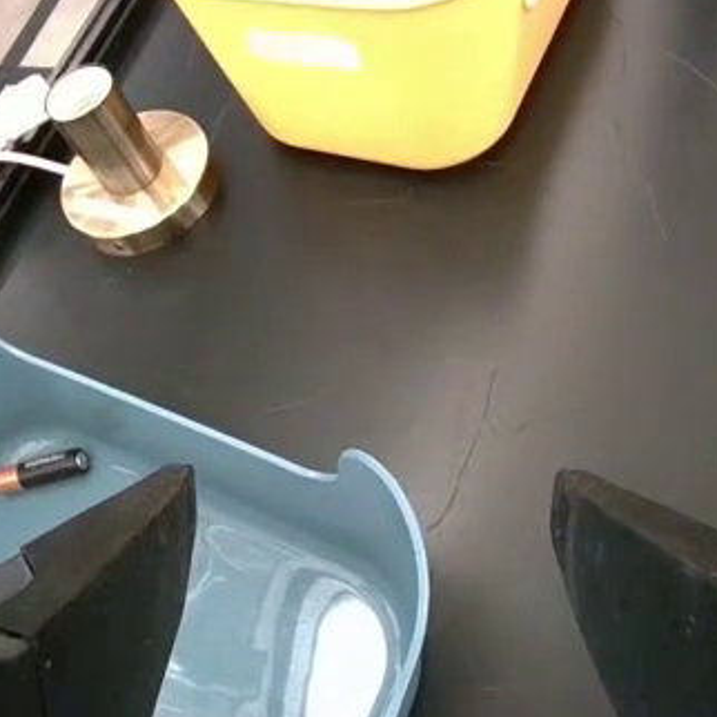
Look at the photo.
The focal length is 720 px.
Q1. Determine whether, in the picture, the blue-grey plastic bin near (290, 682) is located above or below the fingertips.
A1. Below

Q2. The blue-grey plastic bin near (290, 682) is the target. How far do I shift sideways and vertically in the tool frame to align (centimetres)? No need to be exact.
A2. Left by 2 centimetres and down by 17 centimetres

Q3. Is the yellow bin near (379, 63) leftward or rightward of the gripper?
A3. Right

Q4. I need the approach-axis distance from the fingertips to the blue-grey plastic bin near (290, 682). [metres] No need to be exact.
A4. 0.15 metres

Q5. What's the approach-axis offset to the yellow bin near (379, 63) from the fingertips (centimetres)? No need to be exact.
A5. 29 centimetres

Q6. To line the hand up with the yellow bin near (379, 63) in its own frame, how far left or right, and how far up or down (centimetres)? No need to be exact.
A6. Right by 2 centimetres and up by 8 centimetres

